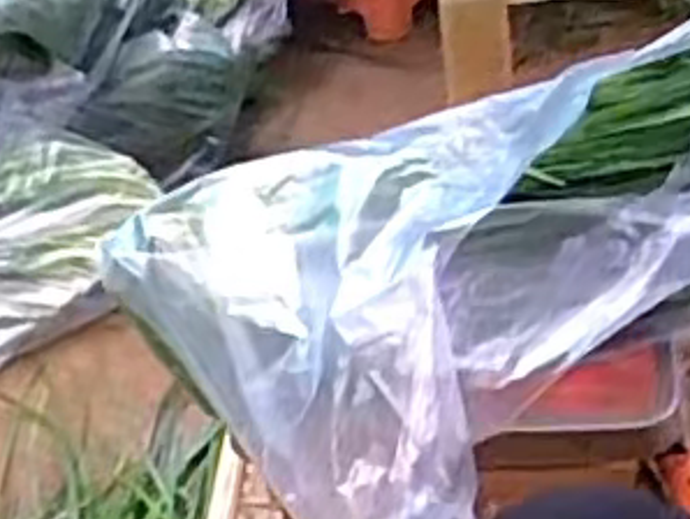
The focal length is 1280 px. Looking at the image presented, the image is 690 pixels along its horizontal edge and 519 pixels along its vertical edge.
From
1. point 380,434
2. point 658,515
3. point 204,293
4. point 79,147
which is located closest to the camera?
point 658,515

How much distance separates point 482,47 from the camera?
1128mm

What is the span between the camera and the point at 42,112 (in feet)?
4.556

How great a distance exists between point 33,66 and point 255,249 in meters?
0.715

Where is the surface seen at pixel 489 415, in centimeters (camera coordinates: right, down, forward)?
(7.8, 8.4, 68.9)

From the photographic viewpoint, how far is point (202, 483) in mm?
1120

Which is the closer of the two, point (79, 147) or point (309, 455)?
point (309, 455)

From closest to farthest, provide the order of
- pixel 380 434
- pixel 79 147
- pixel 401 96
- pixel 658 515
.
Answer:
pixel 658 515
pixel 380 434
pixel 79 147
pixel 401 96

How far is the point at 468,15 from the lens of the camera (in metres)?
1.095

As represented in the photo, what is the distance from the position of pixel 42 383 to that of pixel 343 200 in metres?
0.581

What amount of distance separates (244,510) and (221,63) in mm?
703

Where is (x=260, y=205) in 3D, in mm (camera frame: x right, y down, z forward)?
(-51, -33, 777)

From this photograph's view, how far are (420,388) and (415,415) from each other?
0.57 inches

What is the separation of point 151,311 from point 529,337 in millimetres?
228

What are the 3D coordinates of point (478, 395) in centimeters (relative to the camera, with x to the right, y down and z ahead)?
(7.1, 7.2, 68.5)

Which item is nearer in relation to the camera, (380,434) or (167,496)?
(380,434)

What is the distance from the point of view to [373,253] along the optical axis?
2.216ft

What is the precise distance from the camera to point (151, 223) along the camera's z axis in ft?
2.576

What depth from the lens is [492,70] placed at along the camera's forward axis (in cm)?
116.7

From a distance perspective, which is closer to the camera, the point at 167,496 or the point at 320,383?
the point at 320,383

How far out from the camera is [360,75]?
5.181ft

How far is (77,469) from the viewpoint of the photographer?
1.162 meters

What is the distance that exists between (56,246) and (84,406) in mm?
188
